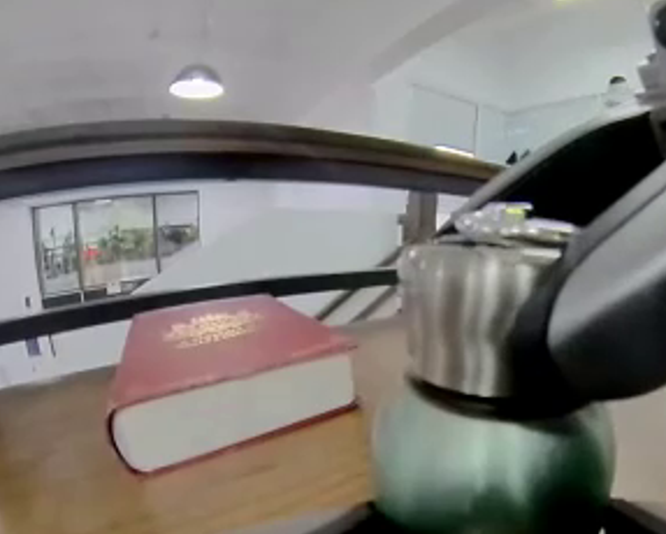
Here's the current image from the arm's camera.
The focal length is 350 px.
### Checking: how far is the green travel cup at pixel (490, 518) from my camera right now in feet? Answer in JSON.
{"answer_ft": 0.2}

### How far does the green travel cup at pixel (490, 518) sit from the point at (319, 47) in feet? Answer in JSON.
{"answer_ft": 13.2}

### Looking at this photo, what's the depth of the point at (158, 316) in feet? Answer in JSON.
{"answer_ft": 1.4}

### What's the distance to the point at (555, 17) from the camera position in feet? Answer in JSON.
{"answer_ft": 9.1}

